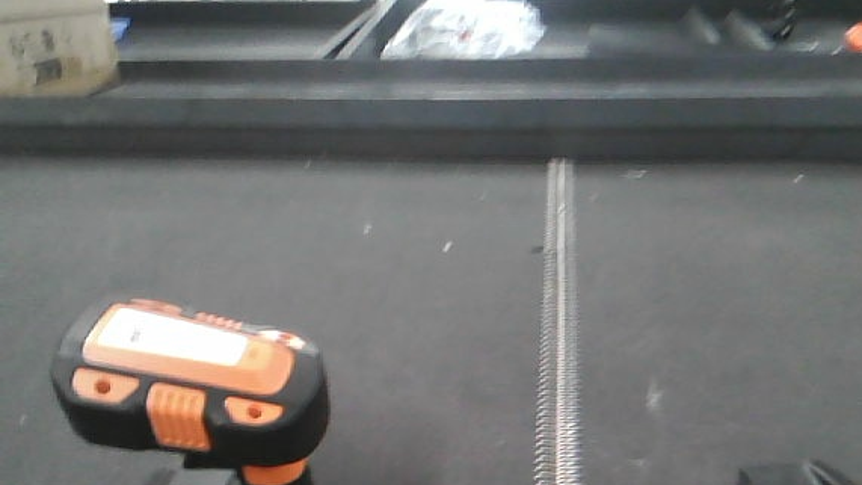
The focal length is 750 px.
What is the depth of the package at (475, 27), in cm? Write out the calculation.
Physical span ~ 31.7 cm
Edges: (400, 27), (544, 27)
Span in the image = 544 - 400 = 144 px
Distance = focal length * physical span / span in the image = 750 * 31.7 / 144 = 165.1 cm
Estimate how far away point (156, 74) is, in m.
1.196
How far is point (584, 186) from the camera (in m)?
0.840
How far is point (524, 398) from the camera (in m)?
0.549
